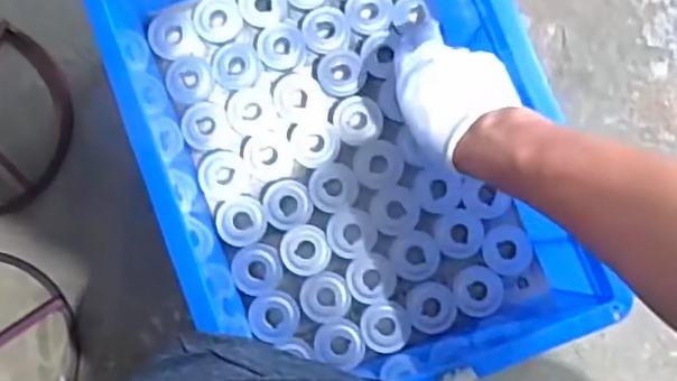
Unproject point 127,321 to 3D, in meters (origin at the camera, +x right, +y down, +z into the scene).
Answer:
(-0.198, 0.122, 0.622)

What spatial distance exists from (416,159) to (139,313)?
0.966ft

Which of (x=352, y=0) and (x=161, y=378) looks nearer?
(x=161, y=378)

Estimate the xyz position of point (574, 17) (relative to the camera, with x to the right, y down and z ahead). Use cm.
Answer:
(23.0, -16.9, 64.6)

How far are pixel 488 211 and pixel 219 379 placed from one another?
12.84 inches

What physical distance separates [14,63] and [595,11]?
563mm

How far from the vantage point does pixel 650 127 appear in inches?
25.00

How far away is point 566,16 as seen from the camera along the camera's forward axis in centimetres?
64.6

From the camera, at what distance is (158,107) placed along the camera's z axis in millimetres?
595

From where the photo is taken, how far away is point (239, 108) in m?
0.621

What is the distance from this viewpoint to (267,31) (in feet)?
2.044

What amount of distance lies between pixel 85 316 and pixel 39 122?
18.9 centimetres

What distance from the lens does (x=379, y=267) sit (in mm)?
604

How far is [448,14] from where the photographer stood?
0.612m

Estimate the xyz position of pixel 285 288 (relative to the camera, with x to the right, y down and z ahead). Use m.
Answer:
(-0.048, 0.088, 0.596)

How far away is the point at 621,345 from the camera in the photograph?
622mm

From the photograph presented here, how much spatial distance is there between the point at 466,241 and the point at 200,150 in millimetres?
259

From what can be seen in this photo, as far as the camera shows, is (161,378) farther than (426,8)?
No

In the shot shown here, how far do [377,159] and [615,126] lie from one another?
0.236 m

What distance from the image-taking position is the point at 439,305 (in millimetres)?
602

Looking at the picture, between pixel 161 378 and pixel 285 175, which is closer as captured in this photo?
pixel 161 378
